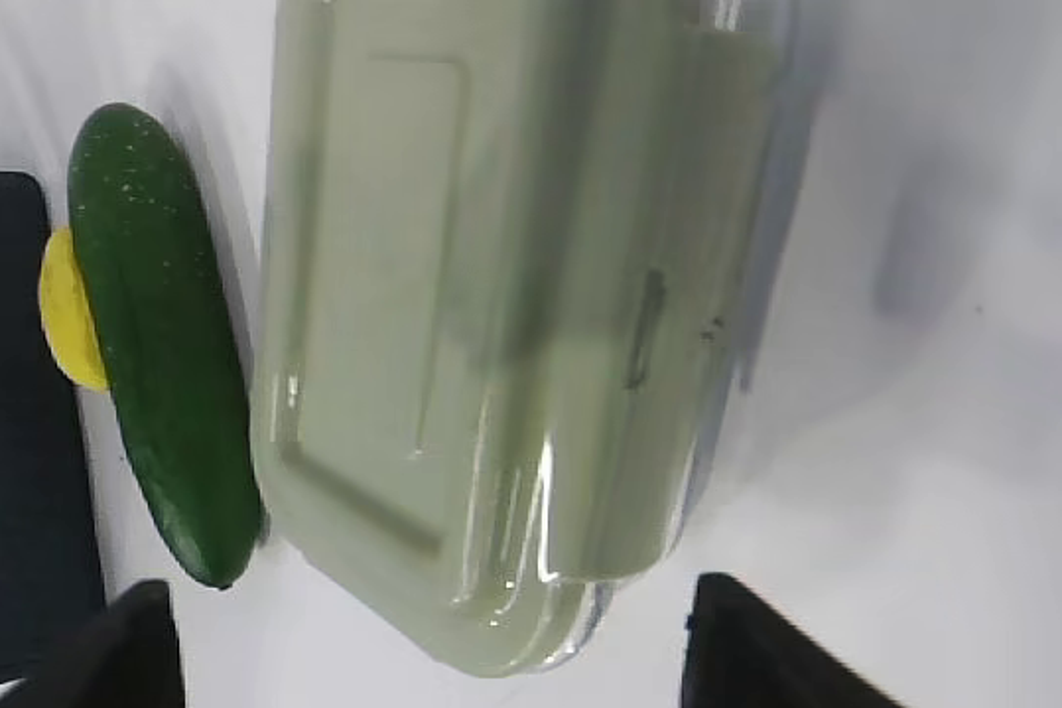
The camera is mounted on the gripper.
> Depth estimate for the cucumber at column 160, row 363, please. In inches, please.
12.5 in.
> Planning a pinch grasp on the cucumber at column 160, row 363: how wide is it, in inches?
1.7 in.
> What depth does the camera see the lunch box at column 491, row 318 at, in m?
0.156 m.
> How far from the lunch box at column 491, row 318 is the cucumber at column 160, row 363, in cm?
19.1 cm.
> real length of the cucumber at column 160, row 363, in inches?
6.8 in.
